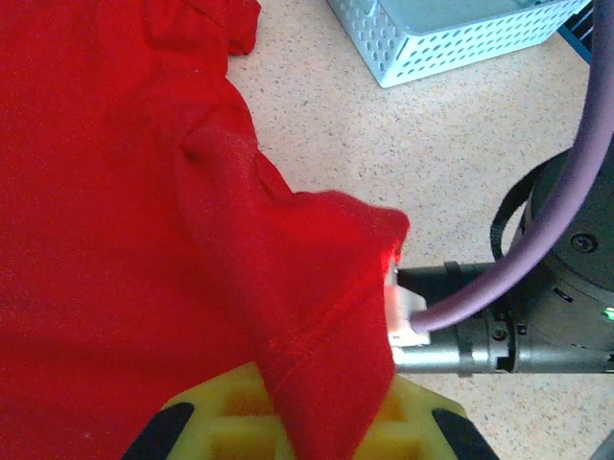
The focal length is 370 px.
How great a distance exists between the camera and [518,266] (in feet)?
0.324

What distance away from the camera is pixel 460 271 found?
18.8 centimetres

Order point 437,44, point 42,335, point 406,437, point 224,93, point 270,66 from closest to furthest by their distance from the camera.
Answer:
point 406,437 → point 42,335 → point 224,93 → point 437,44 → point 270,66

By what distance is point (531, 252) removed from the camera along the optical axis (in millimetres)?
96

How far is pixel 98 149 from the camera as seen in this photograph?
28.4 cm

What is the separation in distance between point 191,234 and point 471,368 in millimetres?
186

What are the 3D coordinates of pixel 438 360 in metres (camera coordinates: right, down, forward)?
(0.063, 0.063, 0.178)

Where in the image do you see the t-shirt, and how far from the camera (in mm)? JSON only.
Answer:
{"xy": [115, 239], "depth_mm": 258}

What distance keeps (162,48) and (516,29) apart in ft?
1.240

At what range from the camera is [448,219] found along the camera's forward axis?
0.375m

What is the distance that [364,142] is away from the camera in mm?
387

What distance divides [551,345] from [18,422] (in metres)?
0.282

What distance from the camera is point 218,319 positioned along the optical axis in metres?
0.245

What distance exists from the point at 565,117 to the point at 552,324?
0.432 metres

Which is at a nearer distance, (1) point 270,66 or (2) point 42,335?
(2) point 42,335

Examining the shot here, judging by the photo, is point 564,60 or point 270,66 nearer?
point 270,66

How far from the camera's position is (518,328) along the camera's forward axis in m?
0.163

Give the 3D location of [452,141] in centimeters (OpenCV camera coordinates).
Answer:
(16.0, -9.7, 41.0)
